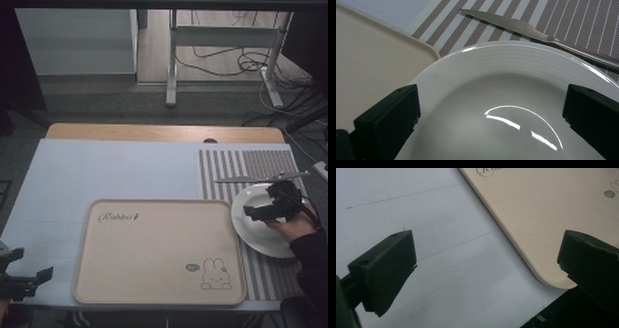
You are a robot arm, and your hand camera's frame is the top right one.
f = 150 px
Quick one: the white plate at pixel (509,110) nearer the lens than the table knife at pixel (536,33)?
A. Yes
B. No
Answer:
A.
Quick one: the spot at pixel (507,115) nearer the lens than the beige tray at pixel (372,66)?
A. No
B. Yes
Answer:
B.
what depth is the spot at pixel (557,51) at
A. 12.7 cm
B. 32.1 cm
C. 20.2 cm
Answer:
A.
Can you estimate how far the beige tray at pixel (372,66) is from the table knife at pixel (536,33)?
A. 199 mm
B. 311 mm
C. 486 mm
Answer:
A.
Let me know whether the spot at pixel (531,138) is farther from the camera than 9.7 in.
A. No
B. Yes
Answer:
A.
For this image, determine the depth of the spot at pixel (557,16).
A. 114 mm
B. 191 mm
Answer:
B.
